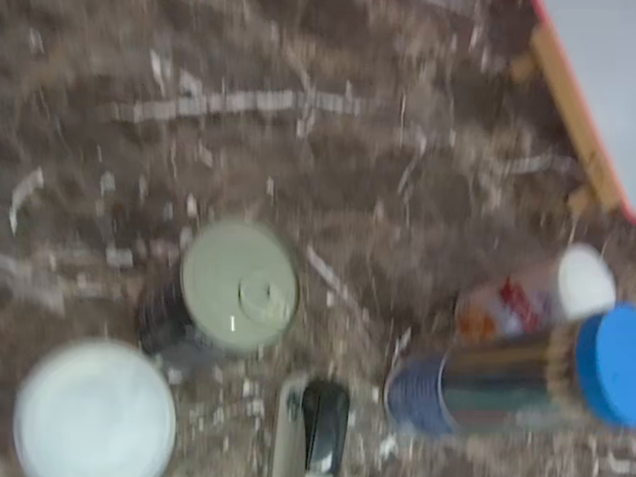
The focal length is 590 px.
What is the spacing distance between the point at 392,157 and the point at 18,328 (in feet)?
1.108

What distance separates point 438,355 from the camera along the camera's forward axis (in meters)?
0.457

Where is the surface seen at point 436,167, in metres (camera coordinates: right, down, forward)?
(0.112, -0.058, 0.577)

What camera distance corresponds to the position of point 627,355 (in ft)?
1.158

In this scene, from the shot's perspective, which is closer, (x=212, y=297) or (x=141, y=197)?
(x=212, y=297)

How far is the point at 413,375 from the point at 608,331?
0.522 feet

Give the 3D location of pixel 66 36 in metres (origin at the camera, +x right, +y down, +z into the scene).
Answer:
(-0.174, -0.127, 0.437)

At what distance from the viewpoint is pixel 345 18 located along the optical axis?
1.878 ft

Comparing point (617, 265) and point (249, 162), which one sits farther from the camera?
point (617, 265)

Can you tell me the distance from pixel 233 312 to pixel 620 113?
492 mm

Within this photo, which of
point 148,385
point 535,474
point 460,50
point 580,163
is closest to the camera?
point 148,385

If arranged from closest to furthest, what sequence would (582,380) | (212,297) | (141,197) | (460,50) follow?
(212,297) → (582,380) → (141,197) → (460,50)

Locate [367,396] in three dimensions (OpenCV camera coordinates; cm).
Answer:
(4.0, 12.2, 46.8)

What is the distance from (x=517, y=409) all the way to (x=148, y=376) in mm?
247

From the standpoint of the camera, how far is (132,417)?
25.3cm

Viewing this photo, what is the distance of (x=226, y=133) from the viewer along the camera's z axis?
1.563 feet

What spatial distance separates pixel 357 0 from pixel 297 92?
0.400 feet

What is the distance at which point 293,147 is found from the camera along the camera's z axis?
19.85 inches

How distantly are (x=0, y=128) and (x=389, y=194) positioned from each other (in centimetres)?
30.5

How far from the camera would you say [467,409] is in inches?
16.36

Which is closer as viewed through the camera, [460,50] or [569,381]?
[569,381]

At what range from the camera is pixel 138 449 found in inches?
9.83

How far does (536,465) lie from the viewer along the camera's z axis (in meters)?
0.536
